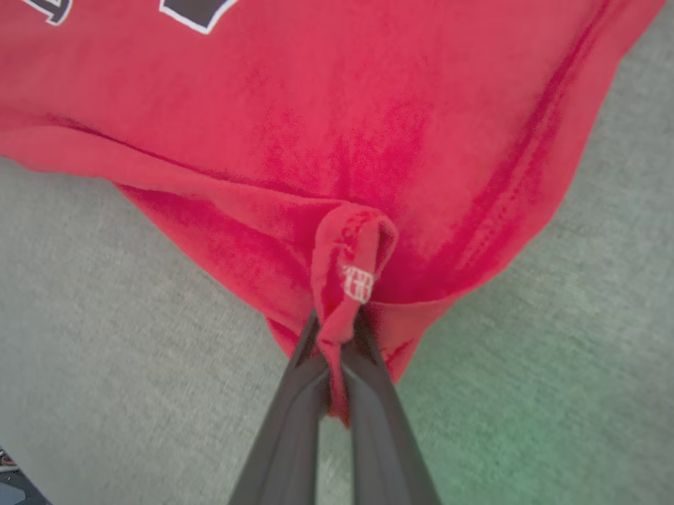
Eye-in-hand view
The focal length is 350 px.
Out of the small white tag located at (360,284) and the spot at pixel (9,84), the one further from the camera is the spot at pixel (9,84).
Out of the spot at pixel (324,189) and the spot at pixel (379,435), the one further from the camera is the spot at pixel (324,189).
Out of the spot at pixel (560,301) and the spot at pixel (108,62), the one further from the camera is the spot at pixel (108,62).
